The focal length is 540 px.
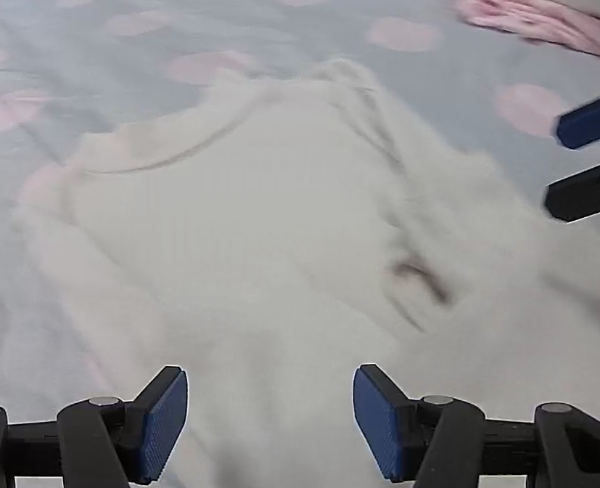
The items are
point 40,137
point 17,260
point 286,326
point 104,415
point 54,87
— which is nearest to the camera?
point 104,415

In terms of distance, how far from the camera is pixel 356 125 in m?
0.376

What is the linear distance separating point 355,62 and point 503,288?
0.247m

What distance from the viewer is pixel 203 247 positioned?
0.303 m

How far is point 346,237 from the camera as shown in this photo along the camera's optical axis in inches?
11.99

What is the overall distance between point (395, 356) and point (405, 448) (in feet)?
0.499

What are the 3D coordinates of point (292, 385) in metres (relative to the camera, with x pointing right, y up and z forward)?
(-0.003, -0.065, 0.244)

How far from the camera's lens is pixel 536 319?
262 mm

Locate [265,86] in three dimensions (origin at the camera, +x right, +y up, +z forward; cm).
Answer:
(-2.7, 12.5, 41.7)

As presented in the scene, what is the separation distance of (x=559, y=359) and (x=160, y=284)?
21.2 cm

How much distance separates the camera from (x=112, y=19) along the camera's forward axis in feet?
1.766

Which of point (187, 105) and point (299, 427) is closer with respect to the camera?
point (299, 427)

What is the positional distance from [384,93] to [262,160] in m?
0.119

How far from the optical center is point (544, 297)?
0.270 meters

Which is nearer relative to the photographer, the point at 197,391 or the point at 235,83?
the point at 197,391

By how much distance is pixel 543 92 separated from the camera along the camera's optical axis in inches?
15.93

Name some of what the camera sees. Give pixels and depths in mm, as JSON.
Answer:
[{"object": "white shirt", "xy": [270, 229], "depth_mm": 311}, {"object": "bed", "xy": [52, 4], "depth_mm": 598}]

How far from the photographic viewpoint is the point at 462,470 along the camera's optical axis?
7.8 cm
